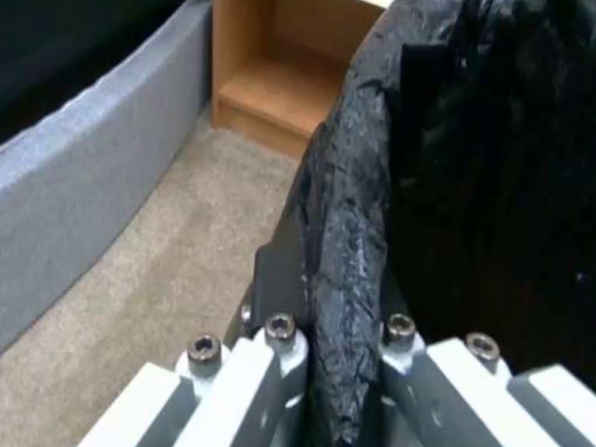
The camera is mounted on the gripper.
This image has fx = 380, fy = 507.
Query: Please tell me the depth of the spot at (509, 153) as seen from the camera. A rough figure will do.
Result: It's roughly 19 centimetres from the lens.
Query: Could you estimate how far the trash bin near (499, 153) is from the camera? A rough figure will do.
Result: Somewhere near 19 centimetres.
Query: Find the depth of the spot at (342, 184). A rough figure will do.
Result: The camera is 11 centimetres from the spot at (342, 184).
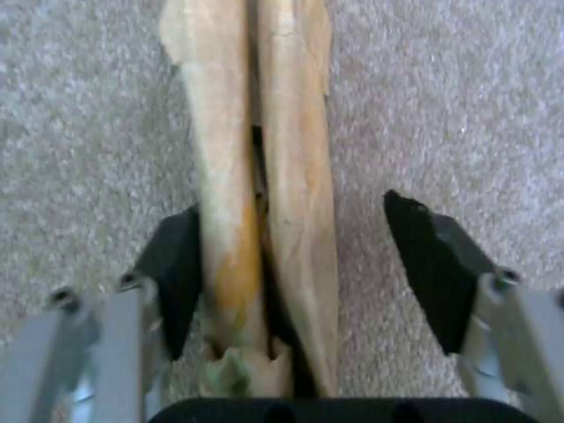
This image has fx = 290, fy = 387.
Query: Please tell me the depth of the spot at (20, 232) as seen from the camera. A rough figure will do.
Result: It's roughly 12 centimetres from the lens.
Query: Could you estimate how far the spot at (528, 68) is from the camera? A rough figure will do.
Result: Somewhere near 17 centimetres.
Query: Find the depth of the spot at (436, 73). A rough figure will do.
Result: The camera is 16 centimetres from the spot at (436, 73).
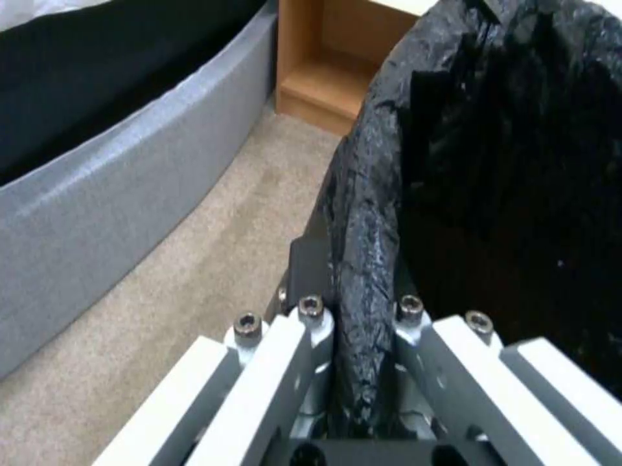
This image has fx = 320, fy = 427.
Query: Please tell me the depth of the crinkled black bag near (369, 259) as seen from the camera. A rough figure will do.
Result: It's roughly 10 centimetres from the lens.
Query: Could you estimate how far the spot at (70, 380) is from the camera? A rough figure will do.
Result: Somewhere near 45 centimetres.
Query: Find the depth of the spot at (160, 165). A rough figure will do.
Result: The camera is 54 centimetres from the spot at (160, 165).
